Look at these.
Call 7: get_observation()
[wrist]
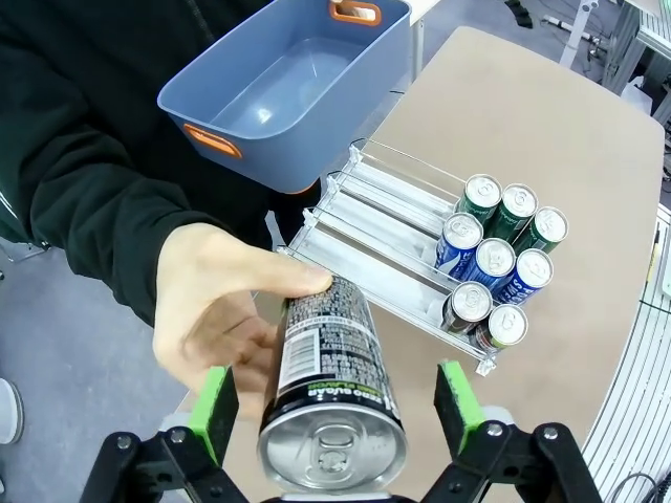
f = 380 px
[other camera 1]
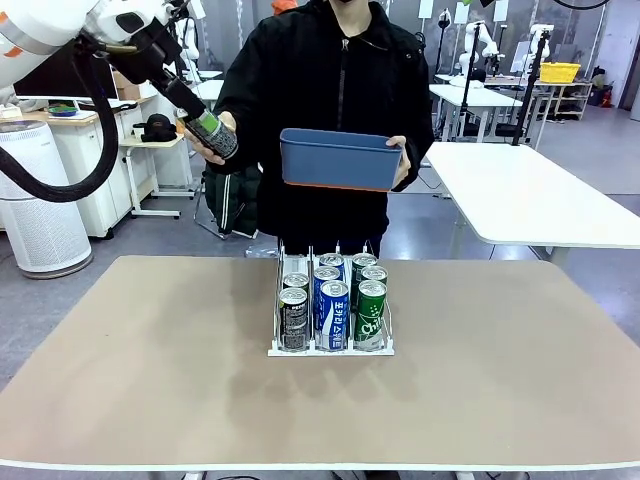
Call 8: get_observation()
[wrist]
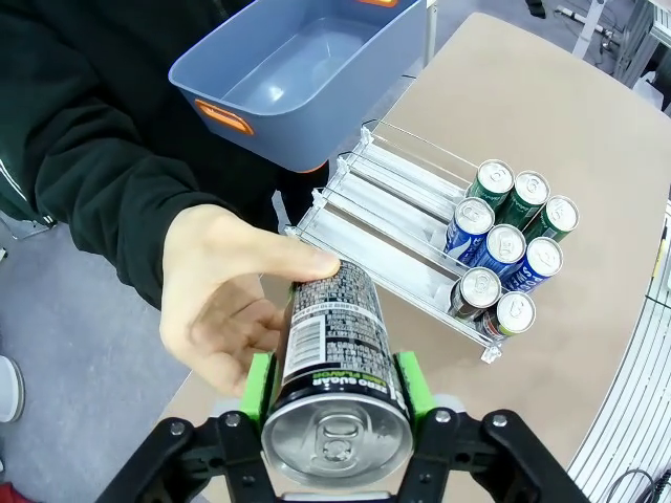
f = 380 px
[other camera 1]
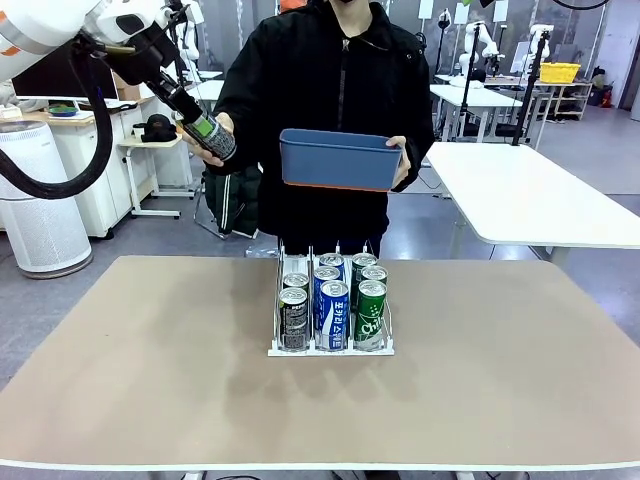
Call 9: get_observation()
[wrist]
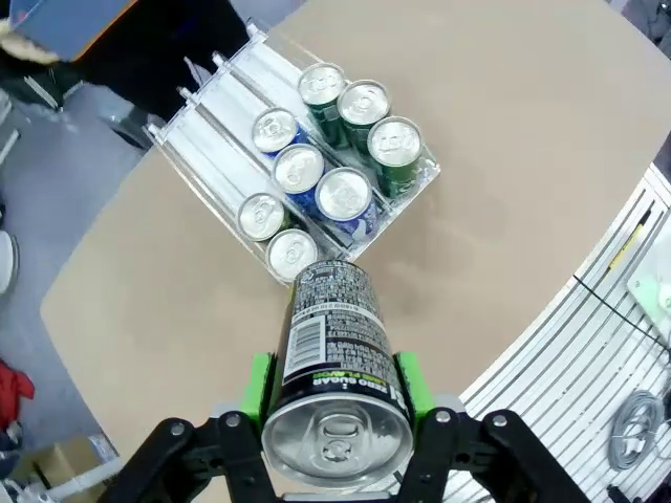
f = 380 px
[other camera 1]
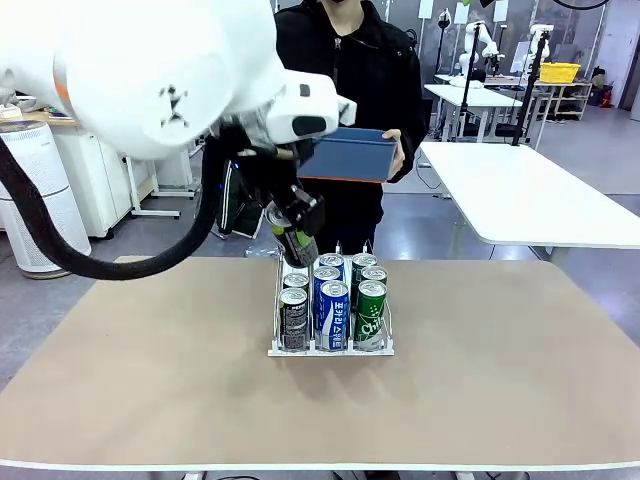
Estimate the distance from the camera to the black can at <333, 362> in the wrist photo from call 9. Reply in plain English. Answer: Roughly 12.3 cm.
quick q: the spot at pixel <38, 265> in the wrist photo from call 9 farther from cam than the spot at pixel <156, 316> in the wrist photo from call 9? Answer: Yes.
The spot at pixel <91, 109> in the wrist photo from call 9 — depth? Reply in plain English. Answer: It's roughly 174.3 cm from the lens.
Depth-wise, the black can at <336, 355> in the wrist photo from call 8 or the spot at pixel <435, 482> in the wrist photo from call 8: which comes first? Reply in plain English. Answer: Going with the spot at pixel <435, 482> in the wrist photo from call 8.
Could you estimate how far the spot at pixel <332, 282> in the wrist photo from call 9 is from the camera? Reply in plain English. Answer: Roughly 18.0 cm from the viewpoint.
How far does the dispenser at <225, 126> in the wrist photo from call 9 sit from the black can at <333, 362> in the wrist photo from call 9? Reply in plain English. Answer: Close to 50.1 cm.
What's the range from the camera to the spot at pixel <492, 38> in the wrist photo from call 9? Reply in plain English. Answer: Maybe 48.3 cm.
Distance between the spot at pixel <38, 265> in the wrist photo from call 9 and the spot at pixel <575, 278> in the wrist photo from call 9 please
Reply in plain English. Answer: Approximately 239.7 cm.
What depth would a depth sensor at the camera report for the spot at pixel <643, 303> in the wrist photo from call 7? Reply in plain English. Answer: The camera is 64.0 cm from the spot at pixel <643, 303> in the wrist photo from call 7.
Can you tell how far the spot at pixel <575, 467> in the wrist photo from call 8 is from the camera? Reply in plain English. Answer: Looks like 55.1 cm.
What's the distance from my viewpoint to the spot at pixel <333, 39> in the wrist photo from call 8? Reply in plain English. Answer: 46.9 cm.
